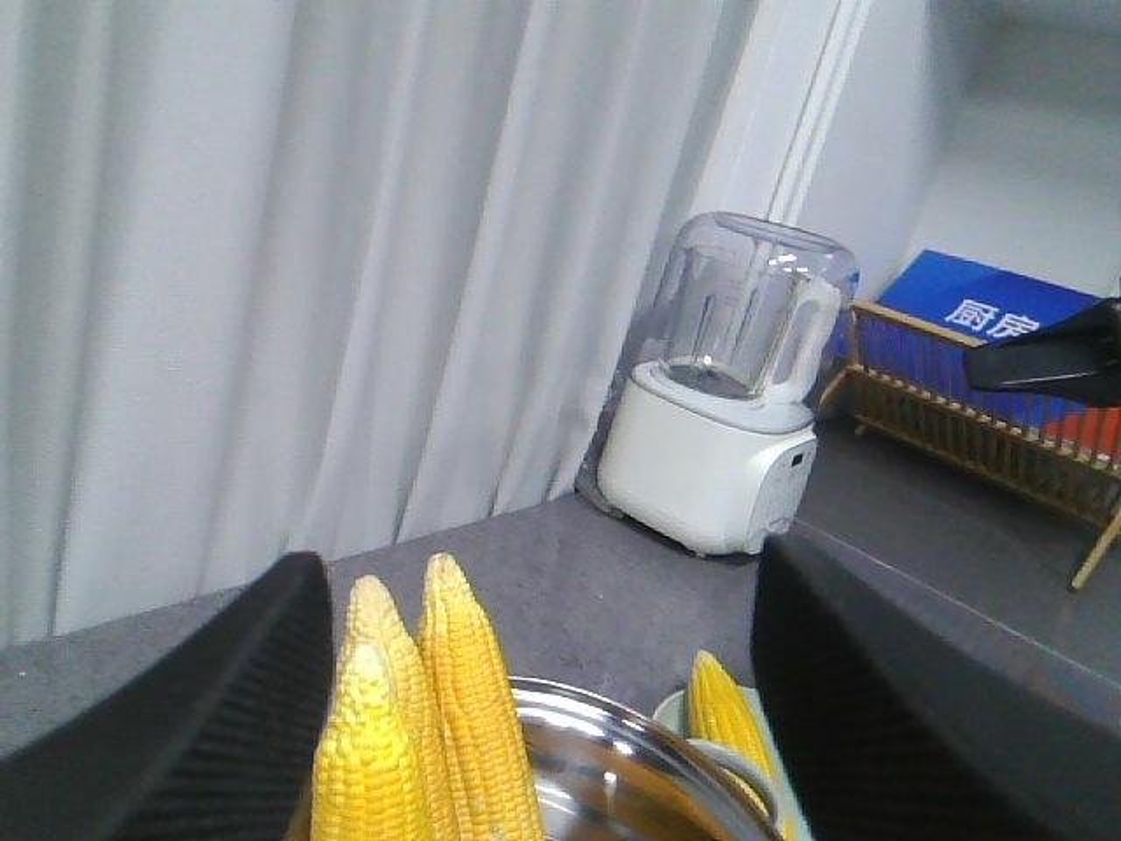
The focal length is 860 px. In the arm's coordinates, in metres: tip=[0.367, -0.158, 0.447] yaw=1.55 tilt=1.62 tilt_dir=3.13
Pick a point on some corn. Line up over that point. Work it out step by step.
Corn: at (487, 761)
Going straight down, the gripper lands: below the picture
Error right in the picture ≈ 0.037 m
Error up in the picture ≈ 0.227 m
Picture right, in the arm's axes = (cos(yaw), sin(yaw)) = (cos(1.55), sin(1.55)) = (0.021, 1.000)
Picture up, in the arm's axes = (-sin(yaw), cos(yaw)) = (-1.000, 0.021)
Move = error right × picture right + error up × picture up = 0.037 × (0.021, 1.000) + 0.227 × (-1.000, 0.021) = (-0.226, 0.042) m
Target = tip + move = (0.367, -0.158) + (-0.226, 0.042) = (0.141, -0.116) m
Distance to move = √((-0.226)² + 0.042²) = 0.230 m
Already lined up (within 0.02 m)? 0.230 ≥ 0.02, so no
